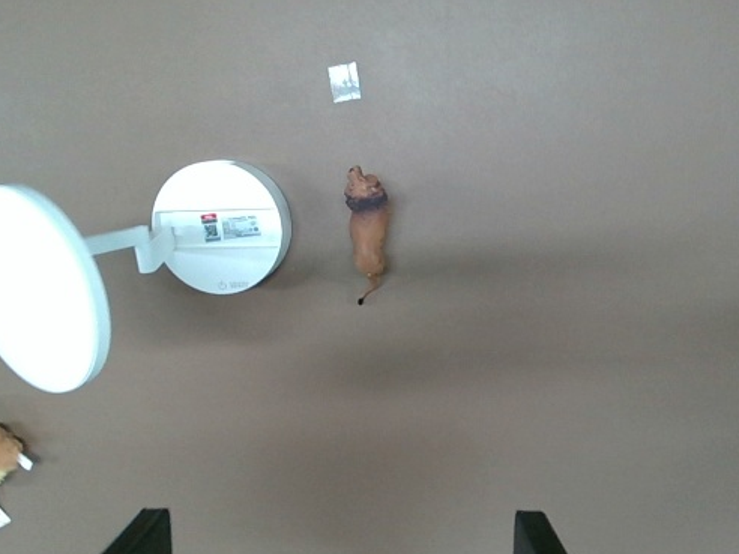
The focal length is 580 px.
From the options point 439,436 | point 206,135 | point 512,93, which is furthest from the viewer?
point 439,436

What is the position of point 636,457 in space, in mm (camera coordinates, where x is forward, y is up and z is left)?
(554, -177, -261)

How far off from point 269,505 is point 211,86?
1.377 ft

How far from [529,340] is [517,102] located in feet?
0.697

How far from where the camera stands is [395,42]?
0.497 meters

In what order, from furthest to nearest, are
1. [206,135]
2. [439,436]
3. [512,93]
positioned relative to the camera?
[439,436]
[206,135]
[512,93]

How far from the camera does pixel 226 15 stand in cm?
50.6

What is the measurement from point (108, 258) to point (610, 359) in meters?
0.487

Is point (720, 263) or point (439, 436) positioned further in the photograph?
point (439, 436)

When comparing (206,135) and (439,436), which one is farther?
(439,436)

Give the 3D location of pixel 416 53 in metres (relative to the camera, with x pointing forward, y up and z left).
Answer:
(0.497, 0.188, -0.040)

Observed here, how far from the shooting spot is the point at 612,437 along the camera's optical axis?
1.811 feet

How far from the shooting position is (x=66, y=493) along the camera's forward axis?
63.1 cm

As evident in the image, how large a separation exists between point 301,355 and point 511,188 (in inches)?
9.90

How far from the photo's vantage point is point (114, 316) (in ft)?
1.901

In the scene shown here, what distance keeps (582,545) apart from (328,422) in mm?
292

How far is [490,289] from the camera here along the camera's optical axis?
534 mm

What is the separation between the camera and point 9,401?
0.614 metres

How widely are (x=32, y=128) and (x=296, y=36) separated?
0.261 metres

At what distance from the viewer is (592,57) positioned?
0.483 meters

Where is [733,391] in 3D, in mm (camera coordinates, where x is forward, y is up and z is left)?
(530, -107, -342)

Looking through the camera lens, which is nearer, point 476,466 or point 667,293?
point 667,293

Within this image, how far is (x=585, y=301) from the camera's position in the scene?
527mm
